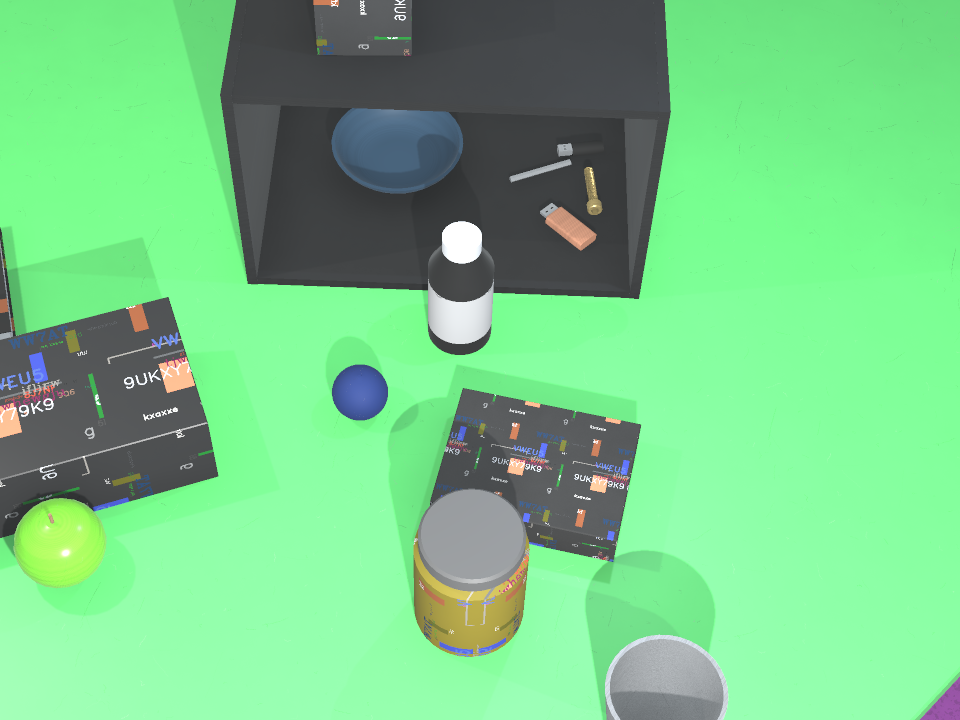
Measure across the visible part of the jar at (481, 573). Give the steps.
Actual size ~ 7.4 cm
Endpoints: (414, 573), (527, 573)
Apparent size = 527 - 414 = 113 px
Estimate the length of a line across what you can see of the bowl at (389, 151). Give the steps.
Actual size ~ 10.9 cm
Endpoints: (332, 149), (460, 154)
Apparent size = sqrt((460 - 332)**2 + (154 - 149)**2) = 128 px
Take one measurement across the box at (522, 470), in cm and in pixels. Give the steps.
Actual size ~ 13.7 cm
Endpoints: (444, 454), (627, 493)
Apparent size = sqrt((627 - 444)**2 + (493 - 454)**2) = 187 px
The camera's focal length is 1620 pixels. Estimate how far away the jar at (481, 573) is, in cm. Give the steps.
Distance = focal length * actual size / apparent size = 1620 * 7.4 / 113 = 106.1 cm
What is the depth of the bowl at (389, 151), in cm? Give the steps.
Distance = focal length * actual size / apparent size = 1620 * 10.9 / 128 = 138.0 cm
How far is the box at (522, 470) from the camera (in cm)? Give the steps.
Distance = focal length * actual size / apparent size = 1620 * 13.7 / 187 = 118.7 cm
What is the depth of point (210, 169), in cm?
139.4
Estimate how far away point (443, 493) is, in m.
1.17
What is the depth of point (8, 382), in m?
1.17
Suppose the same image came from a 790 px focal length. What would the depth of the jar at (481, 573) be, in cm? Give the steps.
Distance = focal length * actual size / apparent size = 790 * 7.4 / 113 = 51.7 cm
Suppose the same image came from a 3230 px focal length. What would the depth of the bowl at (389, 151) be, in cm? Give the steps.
Distance = focal length * actual size / apparent size = 3230 * 10.9 / 128 = 275.1 cm
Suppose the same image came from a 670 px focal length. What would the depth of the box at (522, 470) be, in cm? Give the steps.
Distance = focal length * actual size / apparent size = 670 * 13.7 / 187 = 49.1 cm
